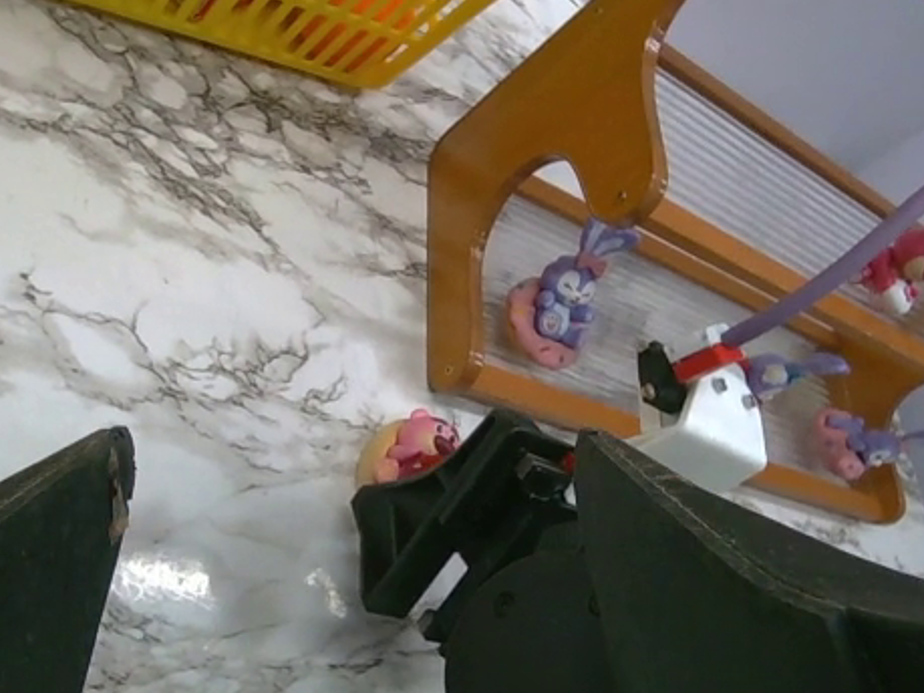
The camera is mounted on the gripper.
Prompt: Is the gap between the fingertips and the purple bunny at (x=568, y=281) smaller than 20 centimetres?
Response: no

